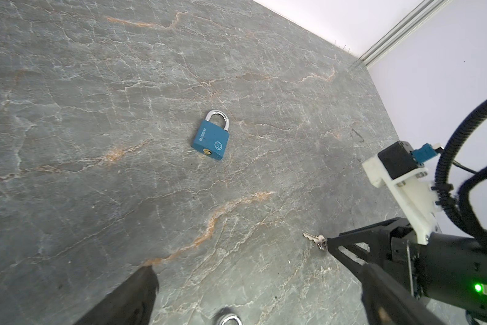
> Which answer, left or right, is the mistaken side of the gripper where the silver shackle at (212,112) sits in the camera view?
Right.
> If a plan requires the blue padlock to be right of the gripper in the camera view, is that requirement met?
No.
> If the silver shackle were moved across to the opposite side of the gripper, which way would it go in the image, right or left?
Right.
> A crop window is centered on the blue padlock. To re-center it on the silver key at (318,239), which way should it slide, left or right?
Right.
